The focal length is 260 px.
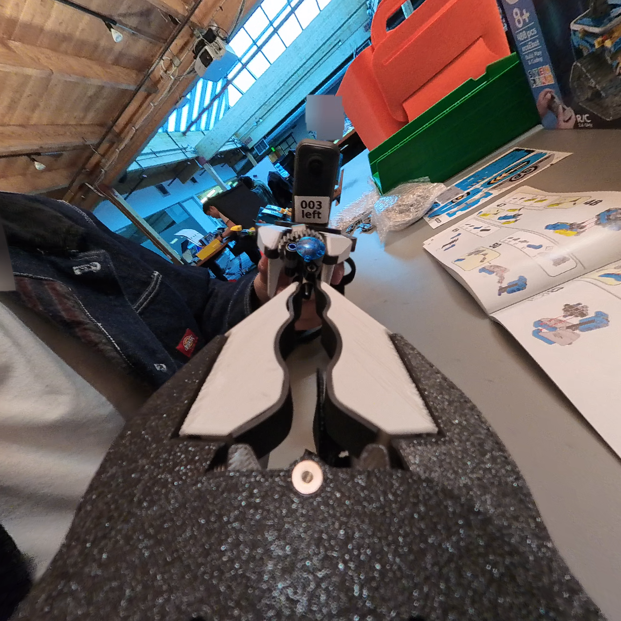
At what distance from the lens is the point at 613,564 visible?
10.2 cm

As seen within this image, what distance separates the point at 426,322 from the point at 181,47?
5840 millimetres

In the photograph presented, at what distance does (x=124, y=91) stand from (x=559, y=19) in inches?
236.68

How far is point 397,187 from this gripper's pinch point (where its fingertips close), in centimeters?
42.0

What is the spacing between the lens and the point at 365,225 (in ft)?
1.827

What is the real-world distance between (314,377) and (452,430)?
239 mm

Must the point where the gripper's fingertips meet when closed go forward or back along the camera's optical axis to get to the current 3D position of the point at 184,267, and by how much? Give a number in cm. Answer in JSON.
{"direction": "forward", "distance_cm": 29.3}

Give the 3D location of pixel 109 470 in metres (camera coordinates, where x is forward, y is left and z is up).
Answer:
(0.056, 0.043, -0.034)

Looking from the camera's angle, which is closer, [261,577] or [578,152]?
[261,577]

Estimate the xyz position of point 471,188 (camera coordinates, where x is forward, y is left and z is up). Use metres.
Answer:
(0.410, -0.253, 0.191)

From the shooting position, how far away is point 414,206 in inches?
16.04

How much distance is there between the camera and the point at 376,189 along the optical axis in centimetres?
61.3

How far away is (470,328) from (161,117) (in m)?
6.137

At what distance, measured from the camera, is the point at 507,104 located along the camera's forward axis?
1.371 feet

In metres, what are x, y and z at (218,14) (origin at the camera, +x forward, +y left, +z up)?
(3.852, 1.365, 4.373)

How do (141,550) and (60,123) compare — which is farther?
(60,123)

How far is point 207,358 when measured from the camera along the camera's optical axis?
8.4 cm

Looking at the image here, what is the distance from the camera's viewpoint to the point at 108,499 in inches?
2.04

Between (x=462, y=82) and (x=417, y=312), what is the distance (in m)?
0.627

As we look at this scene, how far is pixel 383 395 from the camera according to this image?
0.237ft

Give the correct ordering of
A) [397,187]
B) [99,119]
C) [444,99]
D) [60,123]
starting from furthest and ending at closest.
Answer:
[99,119], [60,123], [444,99], [397,187]

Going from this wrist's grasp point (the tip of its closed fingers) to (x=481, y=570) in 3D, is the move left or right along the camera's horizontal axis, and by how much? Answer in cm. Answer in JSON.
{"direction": "right", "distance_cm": 2.7}

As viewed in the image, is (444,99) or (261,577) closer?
(261,577)

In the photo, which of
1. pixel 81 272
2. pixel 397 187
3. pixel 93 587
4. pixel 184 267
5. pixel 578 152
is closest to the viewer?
pixel 93 587

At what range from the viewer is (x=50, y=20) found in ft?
9.194

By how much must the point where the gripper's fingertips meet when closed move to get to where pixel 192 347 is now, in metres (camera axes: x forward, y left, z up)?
(0.205, 0.160, -0.065)

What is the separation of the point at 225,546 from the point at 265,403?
31 millimetres
